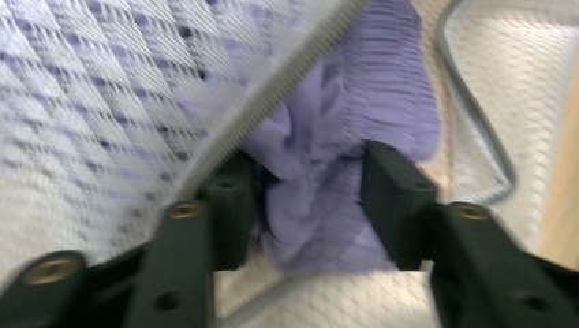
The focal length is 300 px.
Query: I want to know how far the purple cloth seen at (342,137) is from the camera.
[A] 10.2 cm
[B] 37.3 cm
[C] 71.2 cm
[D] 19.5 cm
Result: A
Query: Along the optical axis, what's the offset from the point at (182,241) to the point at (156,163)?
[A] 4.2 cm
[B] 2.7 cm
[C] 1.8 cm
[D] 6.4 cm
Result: A
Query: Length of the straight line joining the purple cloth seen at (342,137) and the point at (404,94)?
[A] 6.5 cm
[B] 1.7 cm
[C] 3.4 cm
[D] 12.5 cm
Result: C
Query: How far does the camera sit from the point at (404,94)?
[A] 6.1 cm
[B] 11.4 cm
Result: B
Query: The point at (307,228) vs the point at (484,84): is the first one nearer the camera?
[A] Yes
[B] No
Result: A
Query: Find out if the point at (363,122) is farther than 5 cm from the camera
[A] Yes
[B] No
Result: A
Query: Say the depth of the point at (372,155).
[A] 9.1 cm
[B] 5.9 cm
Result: A
